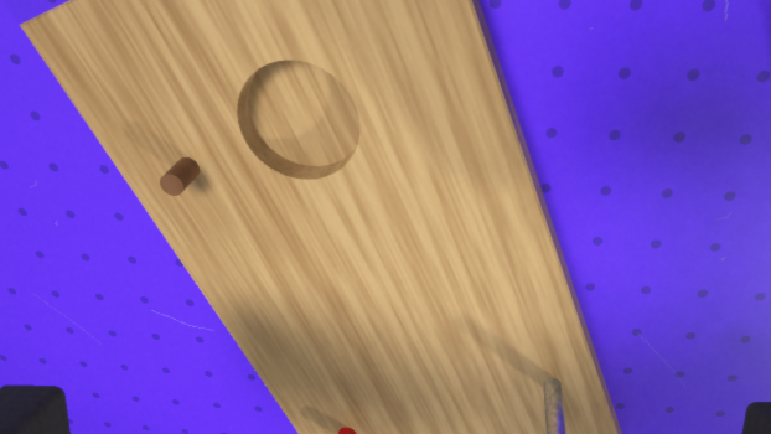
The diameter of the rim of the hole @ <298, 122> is 2.4 cm.
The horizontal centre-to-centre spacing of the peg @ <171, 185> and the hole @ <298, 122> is 2.6 cm.
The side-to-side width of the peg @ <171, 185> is 0.5 cm.
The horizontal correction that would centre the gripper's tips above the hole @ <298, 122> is 4.6 cm.
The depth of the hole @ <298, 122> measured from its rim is 0.6 cm.
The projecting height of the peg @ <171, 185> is 0.8 cm.
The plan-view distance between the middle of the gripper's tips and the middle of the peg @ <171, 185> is 5.7 cm.
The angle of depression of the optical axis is 59°.
